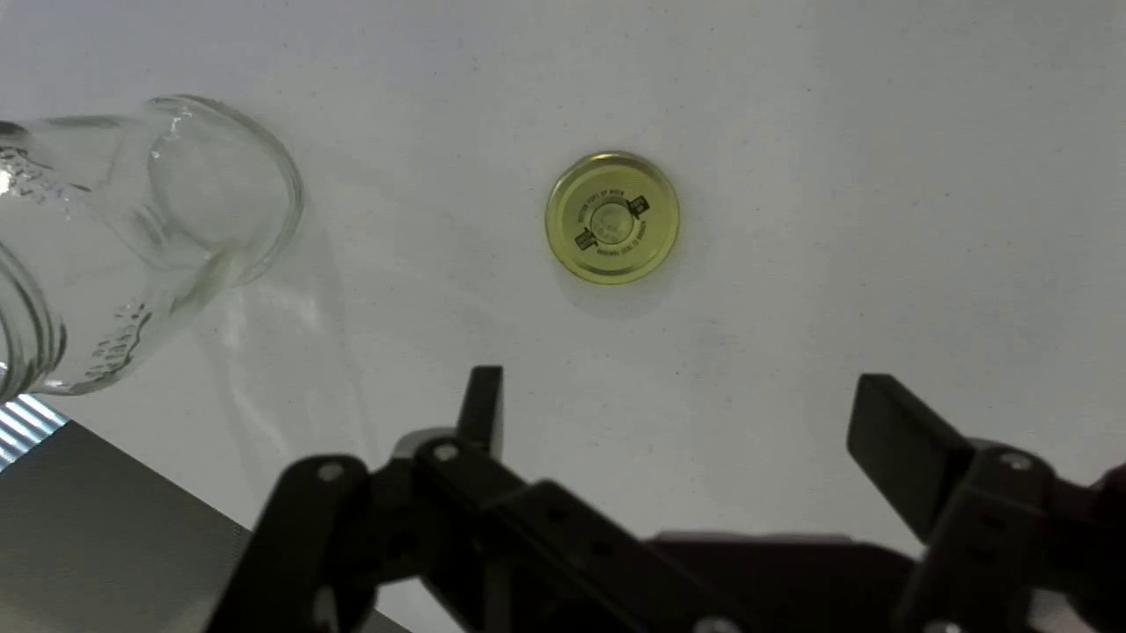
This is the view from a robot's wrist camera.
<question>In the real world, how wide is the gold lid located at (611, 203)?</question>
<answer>64 mm.</answer>
